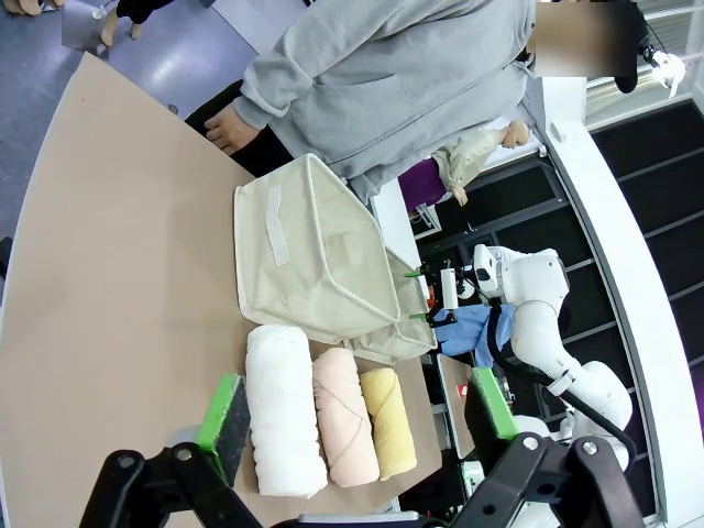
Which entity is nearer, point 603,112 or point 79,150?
point 79,150

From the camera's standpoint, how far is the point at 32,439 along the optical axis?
0.689 ft

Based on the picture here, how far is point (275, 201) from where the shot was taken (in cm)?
54.3

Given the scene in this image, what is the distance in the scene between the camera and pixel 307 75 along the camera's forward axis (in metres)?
0.548

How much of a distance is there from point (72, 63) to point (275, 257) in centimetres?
151.8

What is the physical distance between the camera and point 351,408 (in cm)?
57.8

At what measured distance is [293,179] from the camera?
546mm

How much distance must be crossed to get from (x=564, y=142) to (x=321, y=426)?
4.703 meters

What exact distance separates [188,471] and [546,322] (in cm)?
72.9

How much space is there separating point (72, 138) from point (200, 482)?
0.403m

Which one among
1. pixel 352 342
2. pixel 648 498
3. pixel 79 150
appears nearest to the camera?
pixel 79 150

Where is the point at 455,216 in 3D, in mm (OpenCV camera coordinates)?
(1280, -662, 4756)

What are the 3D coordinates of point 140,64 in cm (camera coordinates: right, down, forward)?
(-101.1, -98.4, 154.4)

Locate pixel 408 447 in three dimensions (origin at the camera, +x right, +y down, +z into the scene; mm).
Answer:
(110, 340, 711)

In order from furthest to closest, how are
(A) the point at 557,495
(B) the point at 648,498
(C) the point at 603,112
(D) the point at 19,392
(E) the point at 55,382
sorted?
(C) the point at 603,112 > (B) the point at 648,498 > (E) the point at 55,382 > (D) the point at 19,392 > (A) the point at 557,495

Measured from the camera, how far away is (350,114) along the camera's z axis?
0.679m

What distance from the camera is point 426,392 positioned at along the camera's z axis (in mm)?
1205

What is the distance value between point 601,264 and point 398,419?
411.1cm

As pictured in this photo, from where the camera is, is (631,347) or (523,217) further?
(523,217)

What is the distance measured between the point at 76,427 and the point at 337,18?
1.931 feet

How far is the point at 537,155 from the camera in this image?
4391 mm

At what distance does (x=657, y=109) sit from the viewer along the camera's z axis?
3.560 metres

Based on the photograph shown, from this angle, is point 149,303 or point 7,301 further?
point 149,303
